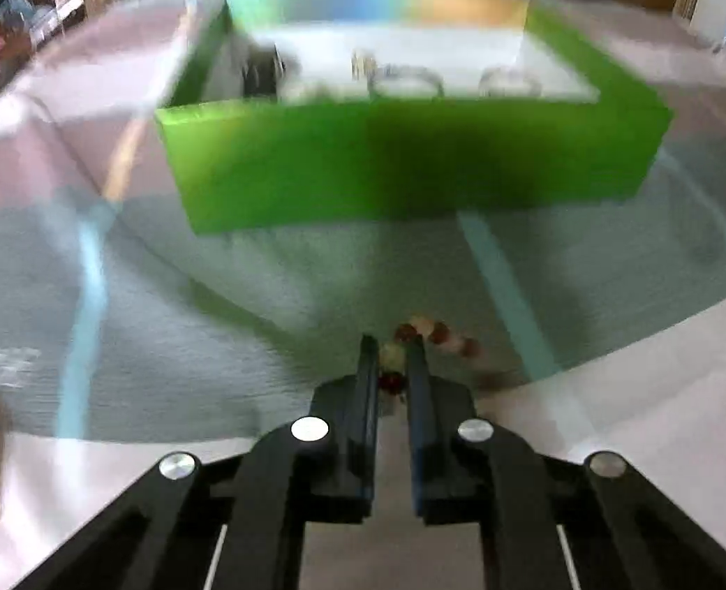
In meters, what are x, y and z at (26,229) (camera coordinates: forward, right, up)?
(0.210, -0.217, 0.032)

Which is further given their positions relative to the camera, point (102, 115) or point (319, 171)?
point (102, 115)

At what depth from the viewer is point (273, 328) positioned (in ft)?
0.593

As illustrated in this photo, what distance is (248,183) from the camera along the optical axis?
0.621ft

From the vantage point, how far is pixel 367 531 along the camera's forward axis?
5.25 inches

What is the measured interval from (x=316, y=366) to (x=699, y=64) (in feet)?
2.382

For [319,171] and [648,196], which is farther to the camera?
[648,196]

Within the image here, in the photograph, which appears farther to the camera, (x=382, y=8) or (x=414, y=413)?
(x=382, y=8)

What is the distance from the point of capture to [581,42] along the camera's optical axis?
0.252m

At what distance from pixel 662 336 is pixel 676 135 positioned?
25.1 cm

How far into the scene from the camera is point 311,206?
20.7cm

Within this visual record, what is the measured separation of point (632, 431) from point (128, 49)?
0.557 meters

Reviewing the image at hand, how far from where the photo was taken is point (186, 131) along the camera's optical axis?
0.160 m

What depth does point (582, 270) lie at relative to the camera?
204 mm

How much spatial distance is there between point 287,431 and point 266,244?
0.141 m

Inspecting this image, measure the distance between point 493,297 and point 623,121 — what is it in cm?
12.2

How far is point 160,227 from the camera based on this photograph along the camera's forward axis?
8.36 inches

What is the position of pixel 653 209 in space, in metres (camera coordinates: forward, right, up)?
(0.237, 0.195, 0.052)

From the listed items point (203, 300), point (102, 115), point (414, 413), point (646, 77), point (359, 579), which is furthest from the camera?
point (646, 77)

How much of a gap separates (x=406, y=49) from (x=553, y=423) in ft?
1.031

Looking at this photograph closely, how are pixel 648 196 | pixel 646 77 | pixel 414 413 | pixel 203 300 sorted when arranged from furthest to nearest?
pixel 646 77, pixel 648 196, pixel 203 300, pixel 414 413

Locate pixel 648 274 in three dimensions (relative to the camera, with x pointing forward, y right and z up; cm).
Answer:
(20.3, 16.0, 0.7)

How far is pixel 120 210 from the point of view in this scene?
221mm
